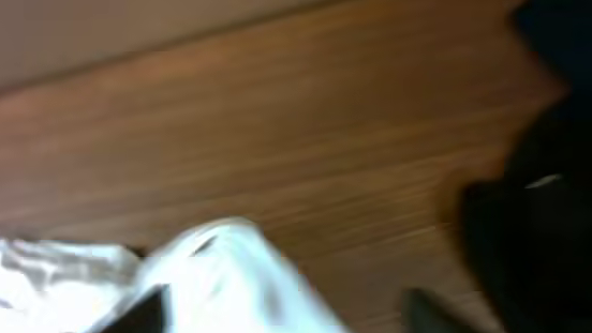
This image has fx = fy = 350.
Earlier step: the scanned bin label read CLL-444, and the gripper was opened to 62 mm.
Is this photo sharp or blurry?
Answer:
Blurry
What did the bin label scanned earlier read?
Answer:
CLL-444
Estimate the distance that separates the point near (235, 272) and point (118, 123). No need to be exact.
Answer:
134 mm
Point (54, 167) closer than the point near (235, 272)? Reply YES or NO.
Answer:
NO
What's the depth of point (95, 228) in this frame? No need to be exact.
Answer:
223 mm
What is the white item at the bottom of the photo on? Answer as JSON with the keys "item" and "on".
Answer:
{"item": "white item", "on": "brown wooden surface"}
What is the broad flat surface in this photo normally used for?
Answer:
Supporting things placed on it
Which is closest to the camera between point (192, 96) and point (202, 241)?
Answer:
point (202, 241)
